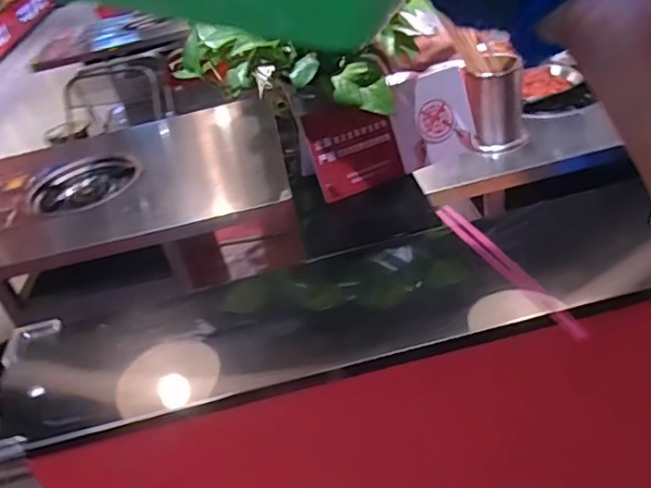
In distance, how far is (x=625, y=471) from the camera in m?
1.09

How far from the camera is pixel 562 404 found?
115.9 centimetres

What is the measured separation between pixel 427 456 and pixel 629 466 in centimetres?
40.4

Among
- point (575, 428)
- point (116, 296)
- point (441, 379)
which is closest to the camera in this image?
point (575, 428)

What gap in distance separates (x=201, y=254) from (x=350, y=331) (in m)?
0.76

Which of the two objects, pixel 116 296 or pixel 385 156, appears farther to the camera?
pixel 116 296

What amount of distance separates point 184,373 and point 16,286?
1.818 feet

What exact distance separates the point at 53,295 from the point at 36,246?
152 mm

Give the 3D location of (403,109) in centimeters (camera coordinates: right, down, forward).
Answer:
(8.7, -15.0, 64.4)

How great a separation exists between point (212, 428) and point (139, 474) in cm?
17.9

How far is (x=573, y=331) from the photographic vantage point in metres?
0.44

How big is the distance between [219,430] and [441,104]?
973mm

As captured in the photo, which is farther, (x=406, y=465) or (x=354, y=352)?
(x=354, y=352)

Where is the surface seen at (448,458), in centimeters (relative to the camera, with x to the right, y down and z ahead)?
(27.0, 47.4, 127.6)

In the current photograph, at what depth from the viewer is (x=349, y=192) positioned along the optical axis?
639 mm

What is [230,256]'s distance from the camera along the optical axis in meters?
2.48

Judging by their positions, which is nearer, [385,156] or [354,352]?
[385,156]

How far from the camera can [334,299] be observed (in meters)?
0.80

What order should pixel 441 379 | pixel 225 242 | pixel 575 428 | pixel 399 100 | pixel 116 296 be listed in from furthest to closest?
pixel 225 242 > pixel 116 296 > pixel 441 379 > pixel 575 428 > pixel 399 100

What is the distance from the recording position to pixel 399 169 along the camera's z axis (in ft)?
2.15

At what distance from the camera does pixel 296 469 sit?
4.389 ft

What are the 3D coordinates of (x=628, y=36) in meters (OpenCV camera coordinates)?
(0.111, -0.076, 0.213)

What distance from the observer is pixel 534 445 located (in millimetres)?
1189
